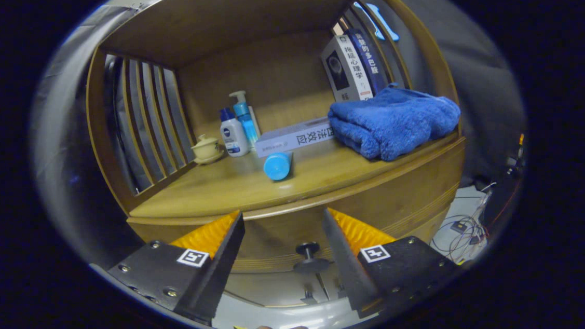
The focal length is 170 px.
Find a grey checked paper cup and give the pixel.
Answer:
no grey checked paper cup in view
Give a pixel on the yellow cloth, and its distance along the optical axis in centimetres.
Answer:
not in the image
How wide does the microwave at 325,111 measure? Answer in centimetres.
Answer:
not in frame
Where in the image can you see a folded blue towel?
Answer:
393,122
